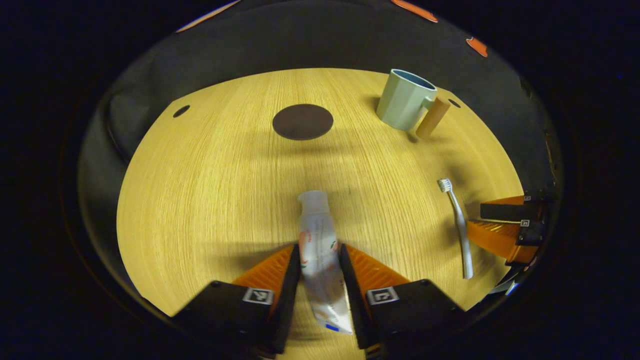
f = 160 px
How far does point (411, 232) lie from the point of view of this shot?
0.170 meters or so.
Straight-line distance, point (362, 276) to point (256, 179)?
roughly 0.169 meters
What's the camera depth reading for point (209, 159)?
Its depth is about 0.204 meters.
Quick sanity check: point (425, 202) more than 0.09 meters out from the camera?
yes
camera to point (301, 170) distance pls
The depth is 0.200 meters.
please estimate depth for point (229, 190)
It's roughly 0.183 meters from the lens.
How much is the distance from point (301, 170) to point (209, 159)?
approx 0.151 meters
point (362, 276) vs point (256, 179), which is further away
Probably point (256, 179).
